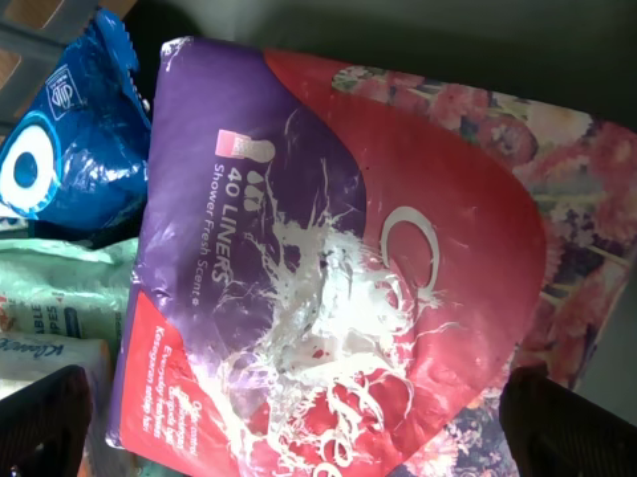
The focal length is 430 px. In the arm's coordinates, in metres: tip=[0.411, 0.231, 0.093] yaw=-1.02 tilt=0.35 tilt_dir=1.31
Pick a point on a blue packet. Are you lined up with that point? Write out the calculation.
Blue packet: pixel (60, 186)
Where the gripper would land: (300, 365)
Offset right in the picture: about -0.086 m
Offset up in the picture: about 0.039 m
Picture right, in the arm's axes = (cos(yaw), sin(yaw)) = (cos(-1.02), sin(-1.02)) = (0.523, -0.852)
Picture up, in the arm's axes = (-sin(yaw), cos(yaw)) = (0.852, 0.523)
Move = offset right * picture right + offset up * picture up = -0.086 * (0.523, -0.852) + 0.039 * (0.852, 0.523) = (-0.012, 0.094) m
Target = tip + move = (0.411, 0.231) + (-0.012, 0.094) = (0.399, 0.325) m
Distance to move = sqrt((-0.012)^2 + 0.094^2) = 0.095 m
Lined up (within 0.02 m)? 0.095 >= 0.02, so no
